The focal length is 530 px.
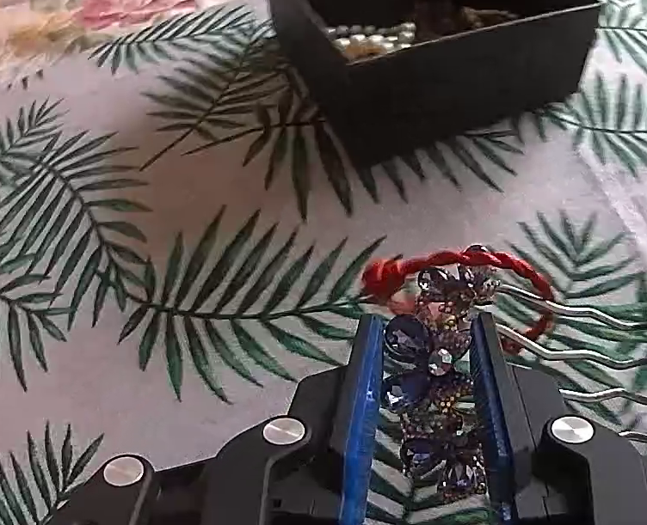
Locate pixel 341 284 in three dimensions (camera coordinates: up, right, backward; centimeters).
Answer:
(-0.8, 0.7, -19.2)

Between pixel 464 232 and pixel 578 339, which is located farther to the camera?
pixel 464 232

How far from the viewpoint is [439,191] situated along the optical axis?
0.211m

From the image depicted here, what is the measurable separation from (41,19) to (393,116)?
105.8 cm

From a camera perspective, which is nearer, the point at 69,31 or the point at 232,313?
the point at 232,313

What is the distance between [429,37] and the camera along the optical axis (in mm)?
240

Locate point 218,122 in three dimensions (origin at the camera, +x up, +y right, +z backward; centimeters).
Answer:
(6.6, -5.3, -24.8)

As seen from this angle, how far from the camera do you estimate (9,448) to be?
0.544ft

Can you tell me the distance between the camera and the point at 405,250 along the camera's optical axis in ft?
0.645

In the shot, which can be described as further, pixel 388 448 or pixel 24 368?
pixel 24 368

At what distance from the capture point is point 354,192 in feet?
0.706

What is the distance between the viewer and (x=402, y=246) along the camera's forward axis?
198 millimetres

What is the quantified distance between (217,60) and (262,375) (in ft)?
0.608

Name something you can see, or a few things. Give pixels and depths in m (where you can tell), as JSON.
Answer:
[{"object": "palm-leaf cover", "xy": [85, 259], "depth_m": 0.210}, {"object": "red cord bracelet", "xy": [472, 263]}, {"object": "purple jewelled hair comb", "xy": [435, 387], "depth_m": 0.118}, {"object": "black box", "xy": [429, 44], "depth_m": 0.178}]

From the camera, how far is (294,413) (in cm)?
9.1

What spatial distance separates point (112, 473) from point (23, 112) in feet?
0.908

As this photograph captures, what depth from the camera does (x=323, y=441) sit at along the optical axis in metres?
0.084

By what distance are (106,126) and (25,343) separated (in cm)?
12.2
